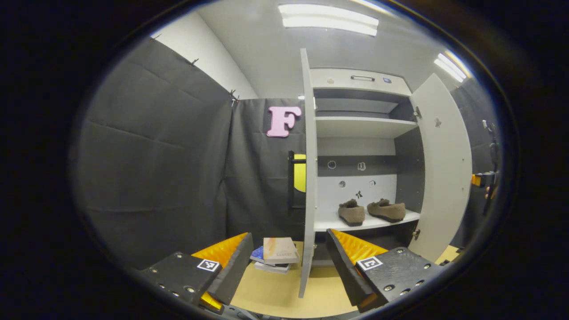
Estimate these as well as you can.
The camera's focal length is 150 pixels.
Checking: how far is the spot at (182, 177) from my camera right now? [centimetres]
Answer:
~71.4 centimetres
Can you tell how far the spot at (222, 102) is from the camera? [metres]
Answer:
~1.137 metres
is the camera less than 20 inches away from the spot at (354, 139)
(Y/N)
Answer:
N
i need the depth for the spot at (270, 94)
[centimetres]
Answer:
~310.8 centimetres
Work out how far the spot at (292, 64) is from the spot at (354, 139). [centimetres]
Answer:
~233.8 centimetres
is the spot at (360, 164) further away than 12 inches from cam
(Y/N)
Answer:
Y
